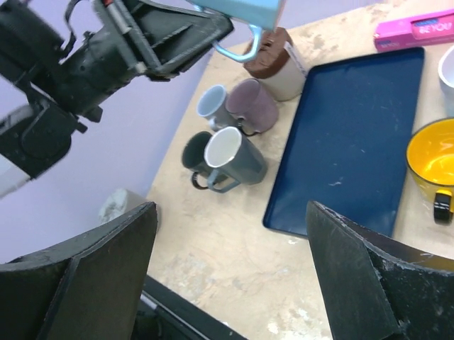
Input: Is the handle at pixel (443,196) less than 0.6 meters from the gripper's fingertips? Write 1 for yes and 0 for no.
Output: 1
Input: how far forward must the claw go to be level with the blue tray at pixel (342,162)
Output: 24 centimeters
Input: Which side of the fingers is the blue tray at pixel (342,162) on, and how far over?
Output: 19 centimeters right
